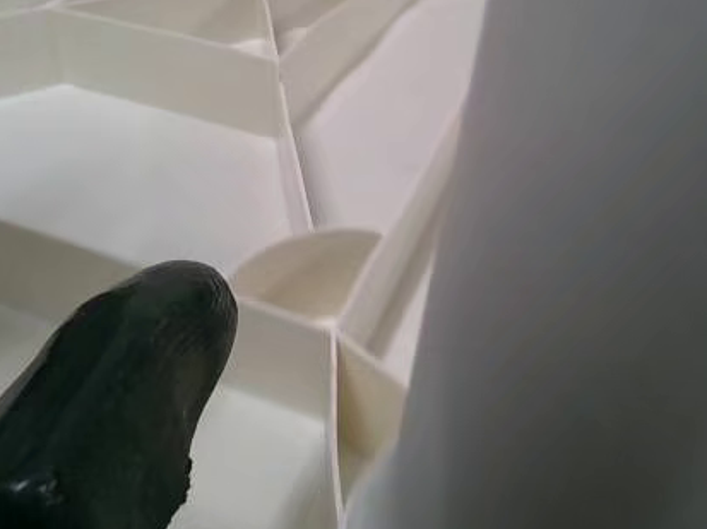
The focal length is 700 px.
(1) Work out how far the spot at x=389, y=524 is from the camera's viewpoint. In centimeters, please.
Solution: Close to 7.8 centimeters.
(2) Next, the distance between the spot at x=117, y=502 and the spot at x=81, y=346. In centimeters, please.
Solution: Around 1.6 centimeters, point to point.
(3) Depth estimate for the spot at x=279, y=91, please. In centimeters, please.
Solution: The camera is 23.6 centimeters from the spot at x=279, y=91.
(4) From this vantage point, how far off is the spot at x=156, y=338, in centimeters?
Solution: It's about 7.4 centimeters away.
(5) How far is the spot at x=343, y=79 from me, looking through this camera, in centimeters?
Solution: Somewhere near 27.8 centimeters.
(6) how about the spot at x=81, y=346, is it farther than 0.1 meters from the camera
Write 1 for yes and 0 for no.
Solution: 0
